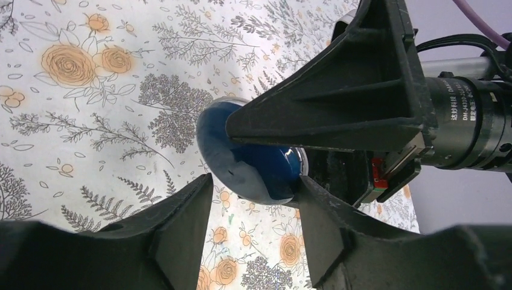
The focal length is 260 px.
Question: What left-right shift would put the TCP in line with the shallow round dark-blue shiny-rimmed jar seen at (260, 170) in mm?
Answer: right 4 mm

